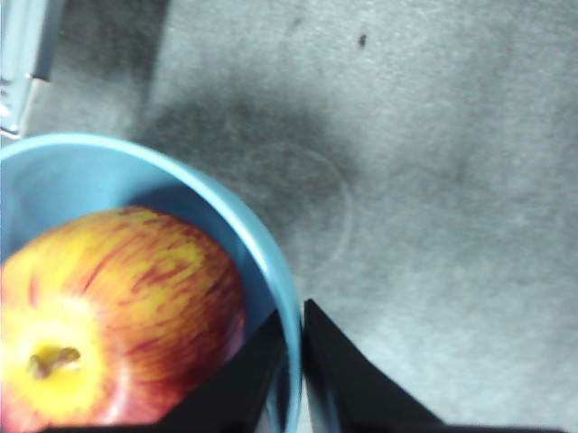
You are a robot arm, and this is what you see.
Tell me the distance between pixel (298, 320) and pixel (213, 19).
[A] 0.025 meters
[B] 0.053 meters
[C] 0.236 meters
[D] 0.112 meters
[D] 0.112 meters
Looking at this photo, what's the depth of pixel (265, 164)?
[A] 0.151 meters
[B] 0.041 meters
[C] 0.288 meters
[D] 0.079 meters
[A] 0.151 meters
How far is it from pixel (169, 241) over to pixel (462, 237)?
[A] 0.184 meters
[B] 0.095 meters
[B] 0.095 meters
Tell me the distance between the camera and pixel (207, 25).
[A] 0.076 meters
[B] 0.149 meters
[C] 0.038 meters
[D] 0.294 meters
[B] 0.149 meters
Between pixel (265, 164) and pixel (207, 25), what's the distance?
[A] 0.107 meters
[B] 0.055 meters
[B] 0.055 meters
